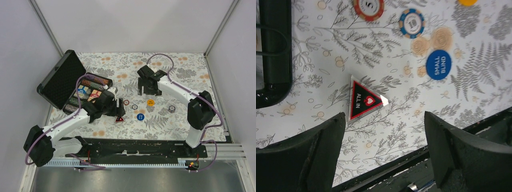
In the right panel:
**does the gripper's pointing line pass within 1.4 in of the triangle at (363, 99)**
no

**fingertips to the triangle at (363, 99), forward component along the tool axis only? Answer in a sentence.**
The triangle at (363, 99) lies ahead of the gripper tips, along the gripper axis, by 5.9 cm.

